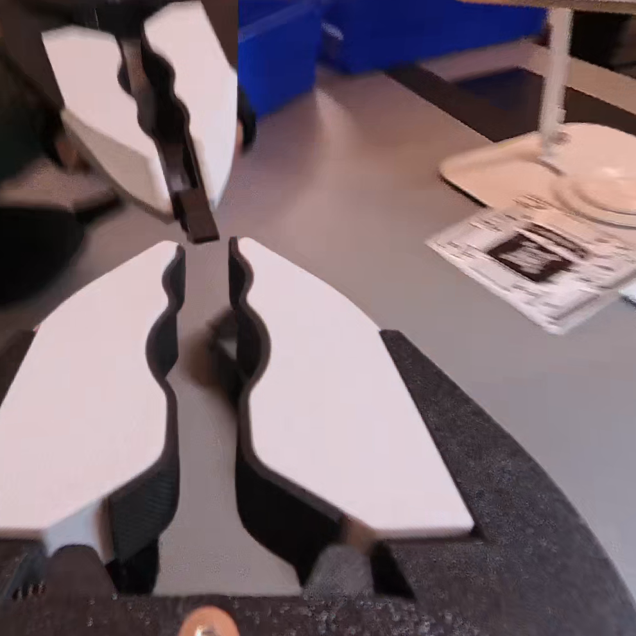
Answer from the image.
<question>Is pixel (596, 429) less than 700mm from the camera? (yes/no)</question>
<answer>yes</answer>
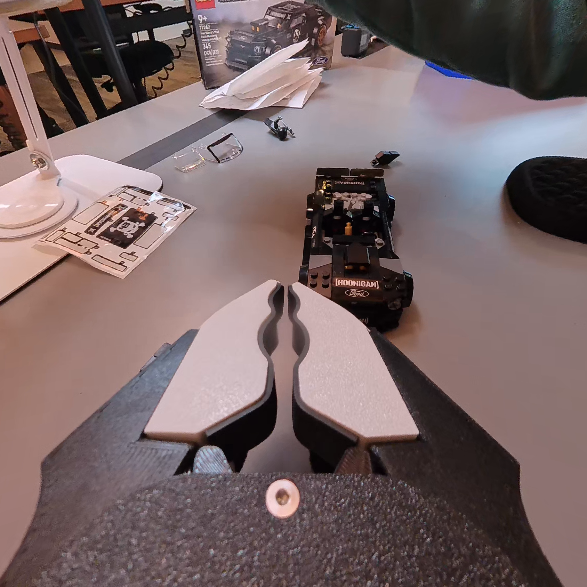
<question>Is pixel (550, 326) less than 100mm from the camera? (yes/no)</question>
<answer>no</answer>
